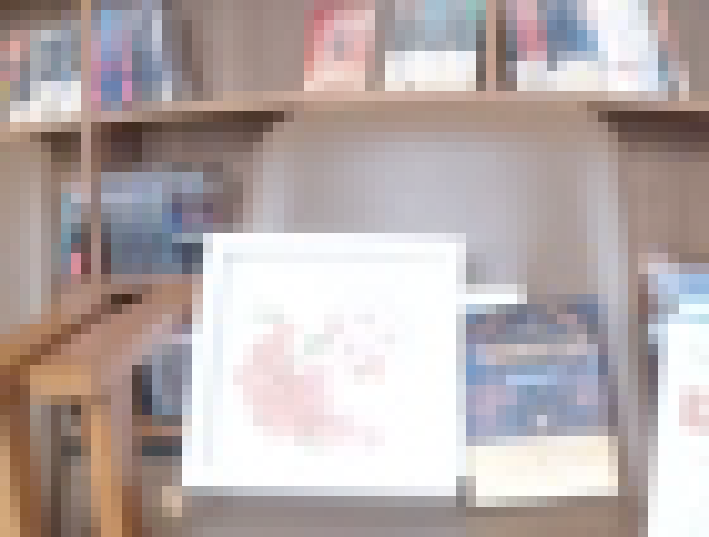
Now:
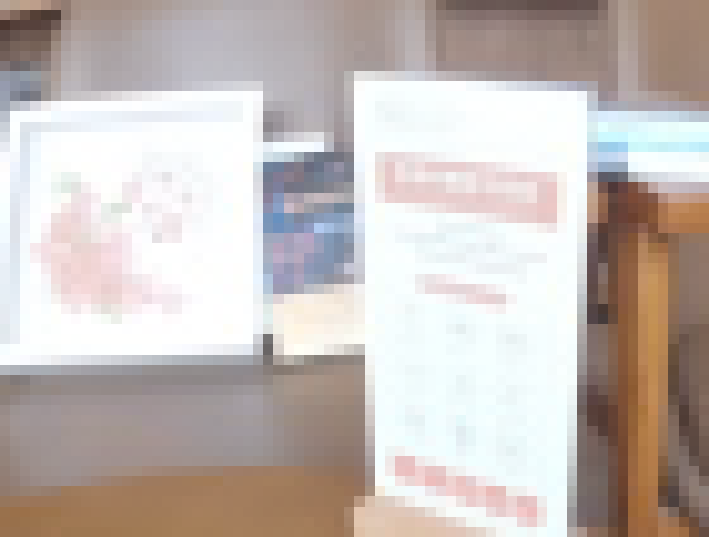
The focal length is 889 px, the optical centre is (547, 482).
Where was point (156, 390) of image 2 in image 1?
[359, 524]
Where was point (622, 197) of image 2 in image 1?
out of view
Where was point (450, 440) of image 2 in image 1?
out of view
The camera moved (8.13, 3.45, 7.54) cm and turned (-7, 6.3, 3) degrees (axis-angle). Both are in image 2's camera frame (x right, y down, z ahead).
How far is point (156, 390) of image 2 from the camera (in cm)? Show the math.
In image 1: (359, 524)
Lens distortion: too large to triangulate
Depth ≈ 76.7 cm
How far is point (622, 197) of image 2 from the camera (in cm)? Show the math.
In image 1: out of view, so can't triangulate
Depth ≈ 68.4 cm
